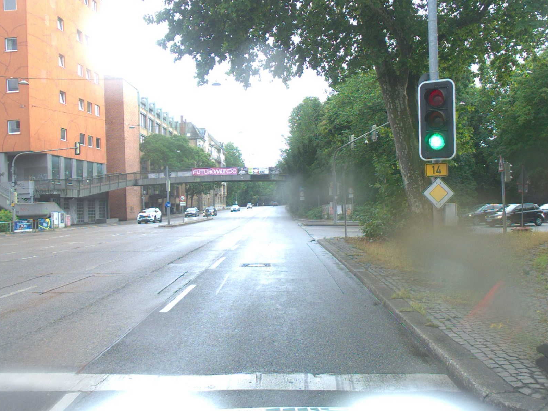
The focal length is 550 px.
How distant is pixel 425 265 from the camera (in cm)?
1268

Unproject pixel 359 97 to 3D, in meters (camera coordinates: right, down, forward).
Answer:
(8.22, -9.96, 53.25)

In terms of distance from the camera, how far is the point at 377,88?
84.6 ft

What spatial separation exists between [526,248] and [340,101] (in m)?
43.9

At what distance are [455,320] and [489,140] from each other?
6202 centimetres

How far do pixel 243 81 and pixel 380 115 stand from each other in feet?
101

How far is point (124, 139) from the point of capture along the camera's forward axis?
255 feet

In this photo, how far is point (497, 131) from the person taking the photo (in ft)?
221

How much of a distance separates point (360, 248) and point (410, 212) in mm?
5514

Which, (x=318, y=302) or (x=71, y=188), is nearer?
(x=318, y=302)

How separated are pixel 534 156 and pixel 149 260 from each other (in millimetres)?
52654

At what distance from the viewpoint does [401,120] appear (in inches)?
885

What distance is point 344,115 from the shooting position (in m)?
57.3

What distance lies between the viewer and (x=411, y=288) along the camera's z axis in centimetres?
867

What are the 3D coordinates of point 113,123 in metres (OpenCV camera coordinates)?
(-22.58, -10.94, 77.85)

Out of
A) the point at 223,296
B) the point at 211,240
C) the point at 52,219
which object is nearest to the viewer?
the point at 223,296

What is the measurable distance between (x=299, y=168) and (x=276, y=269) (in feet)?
165

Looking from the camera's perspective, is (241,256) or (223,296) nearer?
(223,296)

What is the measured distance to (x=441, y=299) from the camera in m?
8.18

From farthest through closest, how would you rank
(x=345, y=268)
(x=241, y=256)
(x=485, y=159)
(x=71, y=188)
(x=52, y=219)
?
(x=485, y=159) > (x=71, y=188) > (x=52, y=219) > (x=241, y=256) > (x=345, y=268)

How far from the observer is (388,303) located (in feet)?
28.1

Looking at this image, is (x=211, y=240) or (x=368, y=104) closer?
(x=211, y=240)

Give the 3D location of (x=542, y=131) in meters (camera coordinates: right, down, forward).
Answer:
(31.47, -8.33, 64.48)
